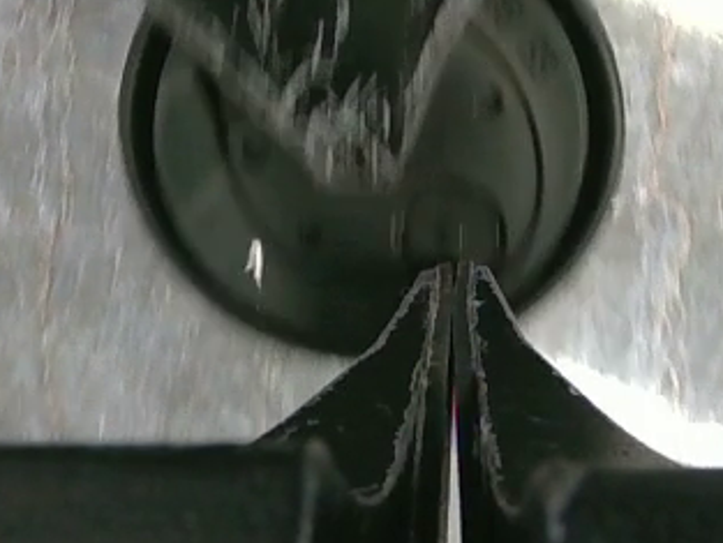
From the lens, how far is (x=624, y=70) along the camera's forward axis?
242mm

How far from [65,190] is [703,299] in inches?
7.29

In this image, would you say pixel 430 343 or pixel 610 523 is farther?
pixel 430 343

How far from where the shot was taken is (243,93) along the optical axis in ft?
0.390

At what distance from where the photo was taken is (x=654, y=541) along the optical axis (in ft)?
0.104

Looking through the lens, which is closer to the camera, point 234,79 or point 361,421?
point 361,421

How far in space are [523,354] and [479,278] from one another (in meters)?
0.032

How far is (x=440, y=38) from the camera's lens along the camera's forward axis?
11.5 cm

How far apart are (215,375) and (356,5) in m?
0.181

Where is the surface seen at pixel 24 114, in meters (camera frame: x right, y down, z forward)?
(-0.095, -0.045, 0.264)

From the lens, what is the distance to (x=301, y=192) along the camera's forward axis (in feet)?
0.507

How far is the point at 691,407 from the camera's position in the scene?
0.261 meters

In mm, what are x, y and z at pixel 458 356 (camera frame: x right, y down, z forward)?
(11, 10, 104)

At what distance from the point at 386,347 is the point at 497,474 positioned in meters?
0.038

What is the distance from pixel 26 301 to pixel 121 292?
0.028 meters

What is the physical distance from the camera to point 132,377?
0.912ft

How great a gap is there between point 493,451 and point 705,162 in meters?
0.194

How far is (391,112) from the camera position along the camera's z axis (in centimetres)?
12.5

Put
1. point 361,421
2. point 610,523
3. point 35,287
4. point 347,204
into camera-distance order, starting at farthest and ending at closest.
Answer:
point 35,287 → point 347,204 → point 361,421 → point 610,523

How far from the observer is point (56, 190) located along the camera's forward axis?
0.268m

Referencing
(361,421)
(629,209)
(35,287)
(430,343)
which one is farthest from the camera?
(35,287)

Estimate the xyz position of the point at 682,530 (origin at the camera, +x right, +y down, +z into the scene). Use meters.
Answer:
(0.011, 0.009, 0.032)

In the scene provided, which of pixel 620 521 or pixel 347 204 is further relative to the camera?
pixel 347 204
